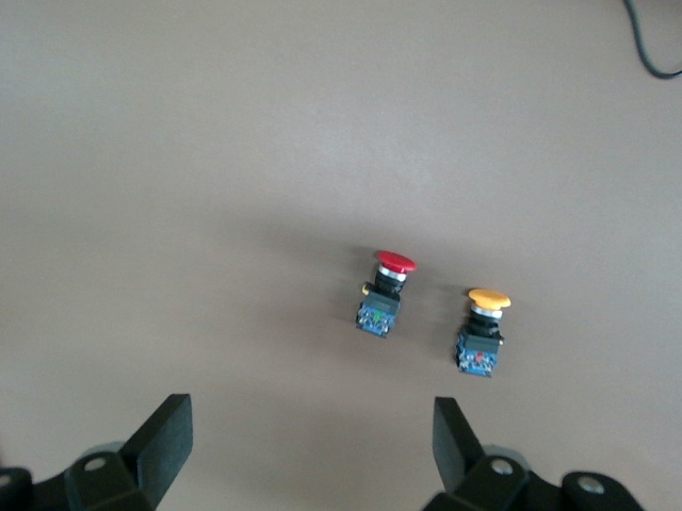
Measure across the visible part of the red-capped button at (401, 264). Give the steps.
Real size ≈ 3.6 cm
Endpoints: (378, 256), (414, 269)
Apparent size = √((414 - 378)² + (269 - 256)²) = 38 px
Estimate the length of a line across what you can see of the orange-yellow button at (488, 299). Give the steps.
Real size ≈ 3.7 cm
Endpoints: (470, 298), (511, 302)
Apparent size = √((511 - 470)² + (302 - 298)²) = 41 px
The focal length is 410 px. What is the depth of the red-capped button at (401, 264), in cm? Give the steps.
Distance from the camera = focal length · real size / apparent size = 410 · 3.6 / 38 = 38.8 cm
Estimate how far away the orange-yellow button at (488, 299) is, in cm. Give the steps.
Distance from the camera = focal length · real size / apparent size = 410 · 3.7 / 41 = 37.0 cm
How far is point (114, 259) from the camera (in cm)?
43.4
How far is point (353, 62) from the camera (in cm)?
38.6
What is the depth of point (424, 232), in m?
0.408
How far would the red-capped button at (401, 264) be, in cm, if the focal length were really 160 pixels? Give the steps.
Distance from the camera = focal length · real size / apparent size = 160 · 3.6 / 38 = 15.2 cm
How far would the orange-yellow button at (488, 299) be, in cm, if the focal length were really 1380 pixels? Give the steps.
Distance from the camera = focal length · real size / apparent size = 1380 · 3.7 / 41 = 124.5 cm
